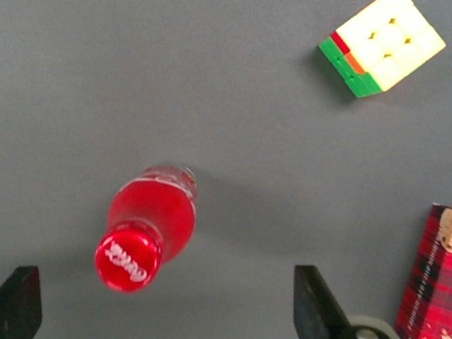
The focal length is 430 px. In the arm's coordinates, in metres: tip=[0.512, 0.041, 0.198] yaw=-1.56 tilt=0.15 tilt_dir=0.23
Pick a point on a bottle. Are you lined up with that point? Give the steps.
Bottle: pixel (151, 215)
Where the gripper would land: (175, 234)
Offset right in the image ≈ -0.012 m
Offset up in the image ≈ 0.010 m
Image right, in the arm's axes = (cos(yaw), sin(yaw)) = (cos(-1.56), sin(-1.56)) = (0.011, -1.000)
Image up, in the arm's axes = (-sin(yaw), cos(yaw)) = (1.000, 0.011)
Move = offset right · image right + offset up · image up = -0.012 · (0.011, -1.000) + 0.010 · (1.000, 0.011) = (0.010, 0.012) m
Target = tip + move = (0.512, 0.041) + (0.010, 0.012) = (0.522, 0.053) m
Distance to move = √(0.010² + 0.012²) = 0.016 m
Lined up (within 0.02 m)? 0.016 < 0.02, so yes
